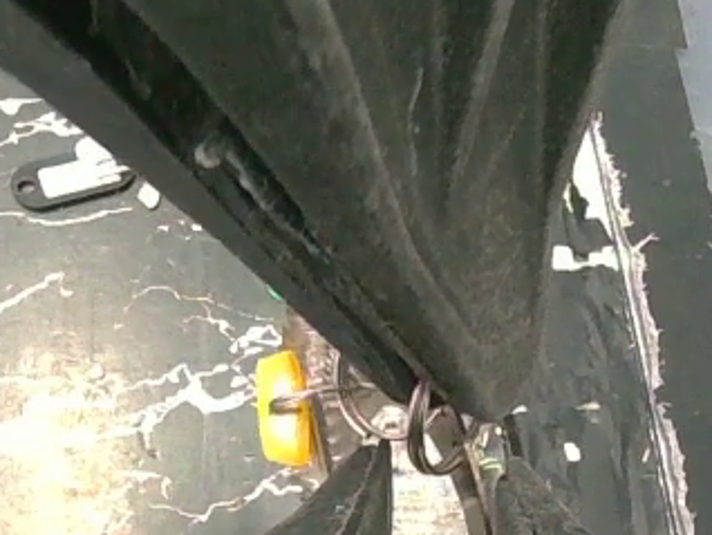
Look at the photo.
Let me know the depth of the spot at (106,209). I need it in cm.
Its depth is about 37.4 cm.
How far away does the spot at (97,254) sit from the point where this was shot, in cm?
36.5 cm from the camera.
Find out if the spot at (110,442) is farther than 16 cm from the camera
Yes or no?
yes
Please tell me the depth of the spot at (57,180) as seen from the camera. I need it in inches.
Close to 14.7 in.
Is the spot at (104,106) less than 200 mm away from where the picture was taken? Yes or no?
yes
